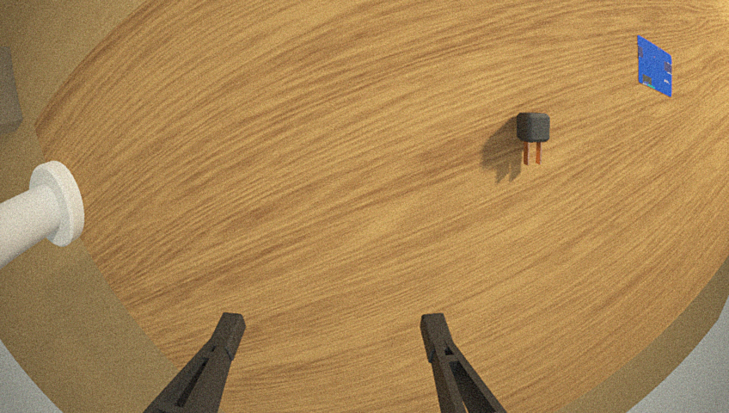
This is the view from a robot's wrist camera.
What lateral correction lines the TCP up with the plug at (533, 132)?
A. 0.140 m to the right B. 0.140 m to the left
A
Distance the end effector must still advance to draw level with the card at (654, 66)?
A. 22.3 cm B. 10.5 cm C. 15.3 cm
C
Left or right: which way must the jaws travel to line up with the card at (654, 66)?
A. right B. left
A
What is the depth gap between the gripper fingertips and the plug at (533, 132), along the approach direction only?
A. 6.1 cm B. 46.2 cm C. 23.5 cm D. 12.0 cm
D
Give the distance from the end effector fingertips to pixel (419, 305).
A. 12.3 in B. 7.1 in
B
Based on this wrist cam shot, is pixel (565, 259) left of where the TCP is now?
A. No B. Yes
A
